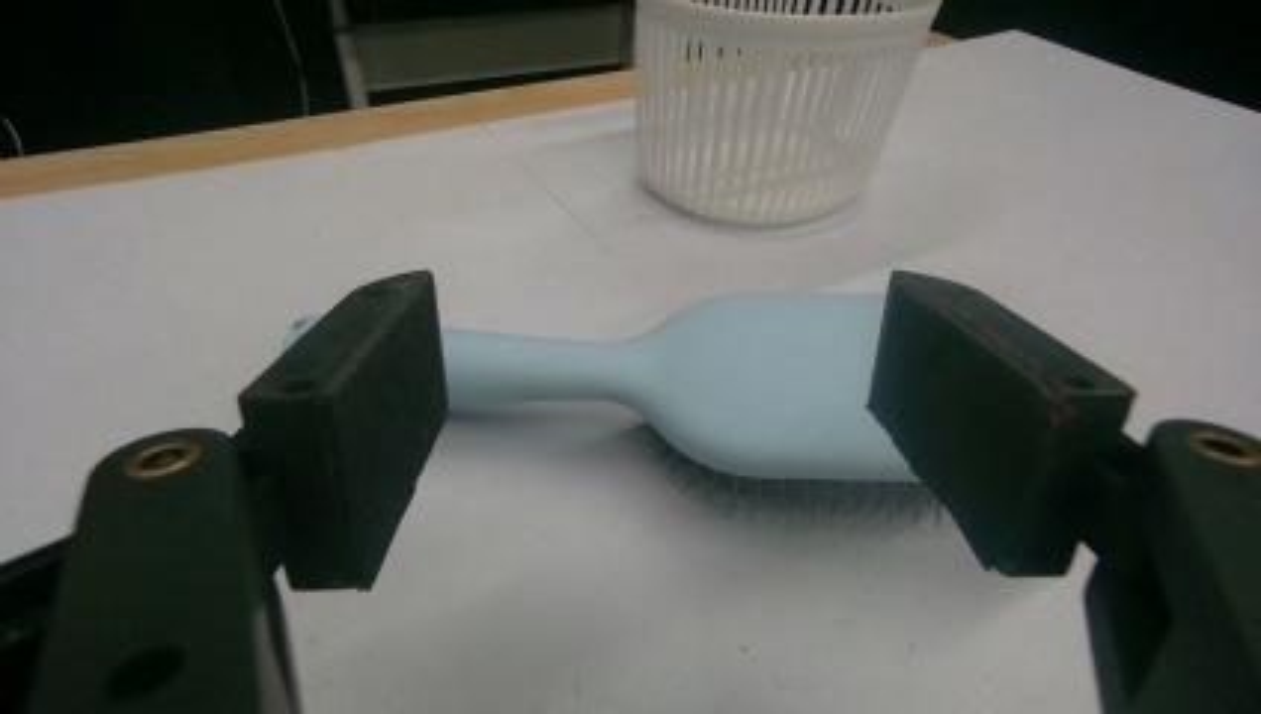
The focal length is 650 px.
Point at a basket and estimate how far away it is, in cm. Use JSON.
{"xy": [771, 75], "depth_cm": 25.6}
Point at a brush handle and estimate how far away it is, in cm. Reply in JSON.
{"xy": [507, 367], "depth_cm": 18.9}
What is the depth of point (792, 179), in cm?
29.1
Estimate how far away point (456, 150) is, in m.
0.354
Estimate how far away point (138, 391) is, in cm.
20.9
